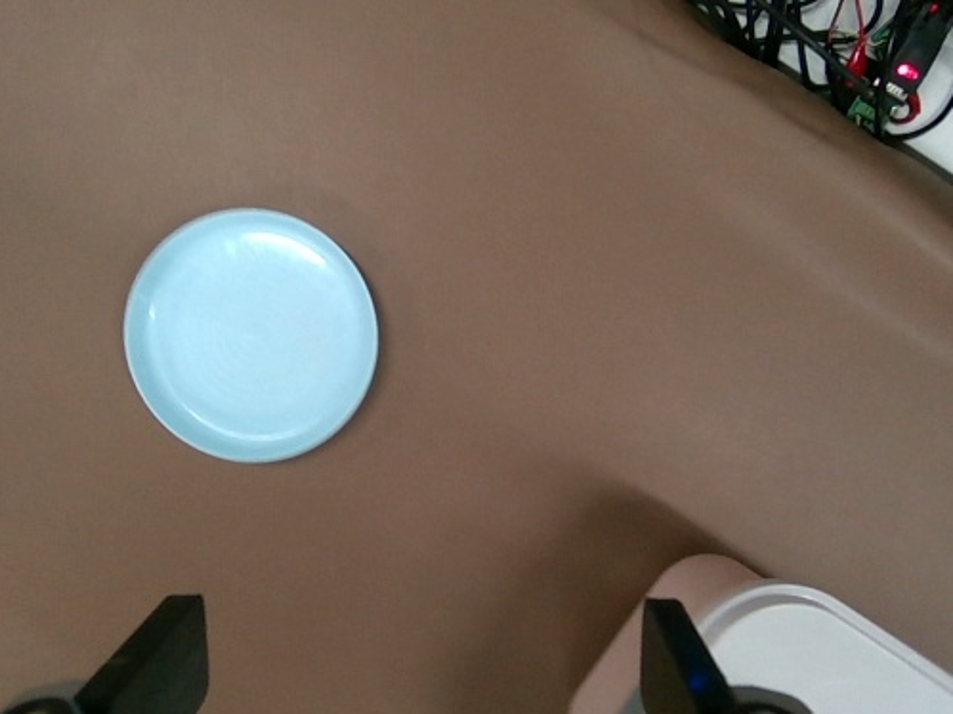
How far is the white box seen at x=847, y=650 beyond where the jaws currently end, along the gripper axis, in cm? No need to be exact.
26
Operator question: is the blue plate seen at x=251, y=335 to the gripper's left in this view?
yes
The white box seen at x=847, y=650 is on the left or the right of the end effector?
right
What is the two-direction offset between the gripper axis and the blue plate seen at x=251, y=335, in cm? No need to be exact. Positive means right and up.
[-16, 5]
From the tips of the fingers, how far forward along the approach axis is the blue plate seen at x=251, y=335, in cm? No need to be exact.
40
